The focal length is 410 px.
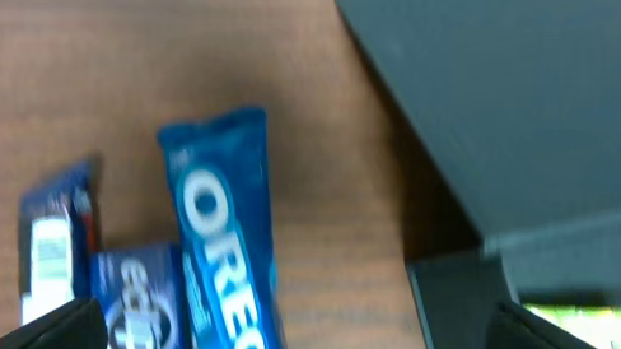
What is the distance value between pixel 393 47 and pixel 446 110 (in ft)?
0.18

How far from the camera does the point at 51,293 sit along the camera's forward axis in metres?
0.17

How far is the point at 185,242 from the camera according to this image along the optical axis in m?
0.18

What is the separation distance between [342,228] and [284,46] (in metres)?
0.11

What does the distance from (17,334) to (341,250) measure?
0.16 m

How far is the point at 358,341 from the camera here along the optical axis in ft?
0.68

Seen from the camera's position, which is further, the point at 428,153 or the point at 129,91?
the point at 129,91

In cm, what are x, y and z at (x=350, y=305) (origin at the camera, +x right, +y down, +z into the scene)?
(2.0, 6.6, 21.1)

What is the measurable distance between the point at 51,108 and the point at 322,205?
0.512 feet

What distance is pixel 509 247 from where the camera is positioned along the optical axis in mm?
147

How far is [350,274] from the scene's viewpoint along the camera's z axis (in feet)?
0.71

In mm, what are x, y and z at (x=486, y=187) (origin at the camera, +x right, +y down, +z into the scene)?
(67, 5, 161)

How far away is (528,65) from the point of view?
0.717 ft

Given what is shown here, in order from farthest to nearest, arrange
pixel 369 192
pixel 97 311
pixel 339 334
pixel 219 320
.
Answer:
1. pixel 369 192
2. pixel 339 334
3. pixel 219 320
4. pixel 97 311

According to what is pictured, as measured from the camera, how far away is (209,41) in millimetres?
240

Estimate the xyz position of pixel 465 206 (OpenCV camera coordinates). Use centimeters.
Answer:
(5.7, 1.2, 15.4)

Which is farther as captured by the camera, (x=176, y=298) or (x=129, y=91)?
(x=129, y=91)

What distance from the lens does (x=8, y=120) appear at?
21.2 centimetres

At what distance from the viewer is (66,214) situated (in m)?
0.18

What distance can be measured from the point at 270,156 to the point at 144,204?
71 mm

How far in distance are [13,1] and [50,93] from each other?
6.5 cm

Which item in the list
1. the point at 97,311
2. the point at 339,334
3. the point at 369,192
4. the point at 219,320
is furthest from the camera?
the point at 369,192

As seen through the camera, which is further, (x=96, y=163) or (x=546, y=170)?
(x=96, y=163)
